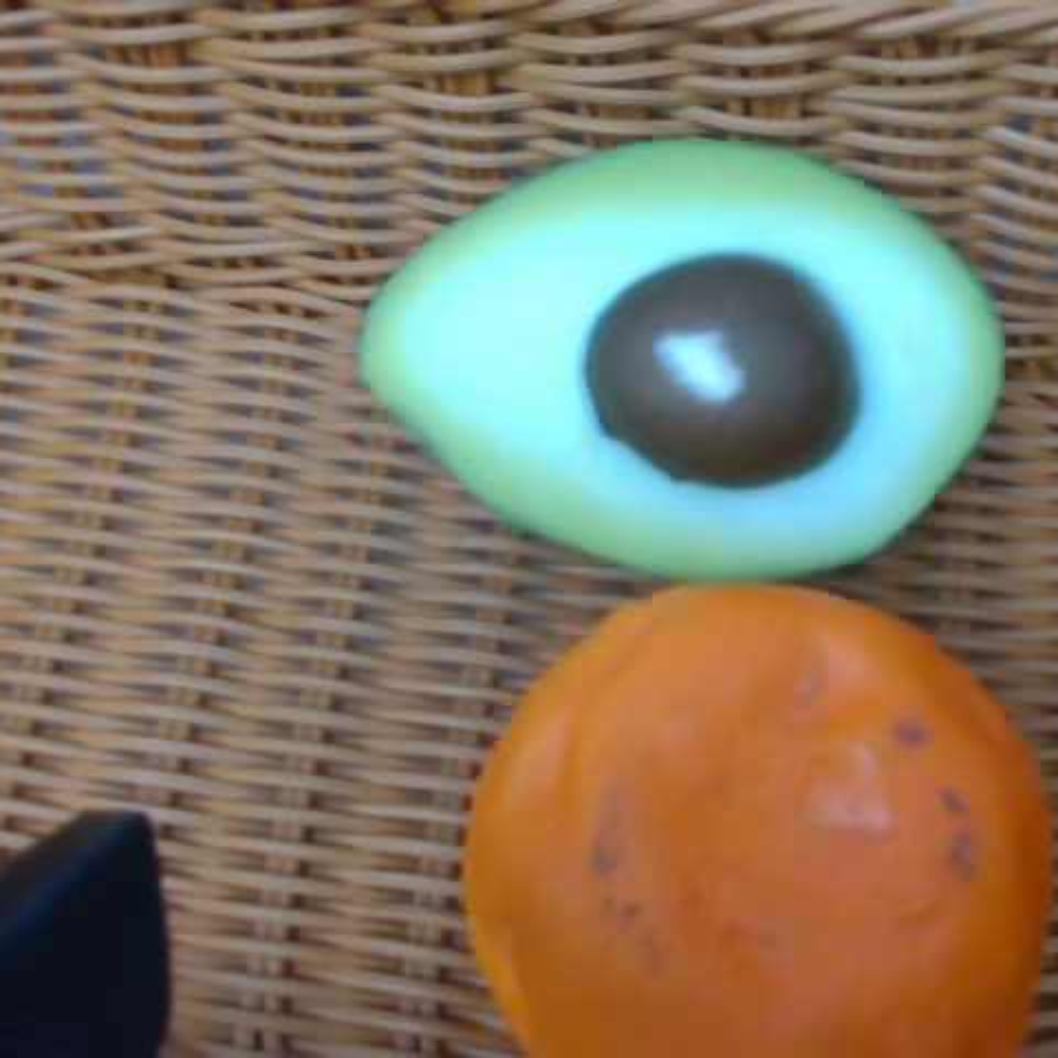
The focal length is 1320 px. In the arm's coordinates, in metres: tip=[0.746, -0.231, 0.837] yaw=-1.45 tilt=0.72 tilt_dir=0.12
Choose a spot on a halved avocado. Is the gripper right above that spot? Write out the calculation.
Halved avocado: at (686, 355)
Spot straight below the gripper: (692, 904)
Gap right in the picture ≈ 0.000 m
Gap up in the picture ≈ 0.070 m
Picture right, in the arm's axes = (cos(yaw), sin(yaw)) = (cos(-1.45), sin(-1.45)) = (0.121, -0.993)
Picture up, in the arm's axes = (-sin(yaw), cos(yaw)) = (0.993, 0.121)
Move = gap right * picture right + gap up * picture up = 0.000 * (0.121, -0.993) + 0.070 * (0.993, 0.121) = (0.070, 0.008) m
New position = tip + move = (0.746, -0.231) + (0.070, 0.008) = (0.816, -0.223) m
Distance to move = sqrt(0.070^2 + 0.008^2) = 0.070 m
Lined up (within 0.02 m)? 0.070 >= 0.02, so no
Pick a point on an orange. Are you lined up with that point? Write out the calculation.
Orange: at (763, 827)
Spot straight below the gripper: (692, 904)
Gap right in the picture ≈ 0.009 m
Gap up in the picture ≈ 0.008 m
Picture right, in the arm's axes = (cos(yaw), sin(yaw)) = (cos(-1.45), sin(-1.45)) = (0.121, -0.993)
Picture up, in the arm's axes = (-sin(yaw), cos(yaw)) = (0.993, 0.121)
Move = gap right * picture right + gap up * picture up = 0.009 * (0.121, -0.993) + 0.008 * (0.993, 0.121) = (0.009, -0.008) m
New position = tip + move = (0.746, -0.231) + (0.009, -0.008) = (0.755, -0.239) m
Distance to move = sqrt(0.009^2 + (-0.008)^2) = 0.012 m
Lined up (within 0.02 m)? 0.012 < 0.02, so yes
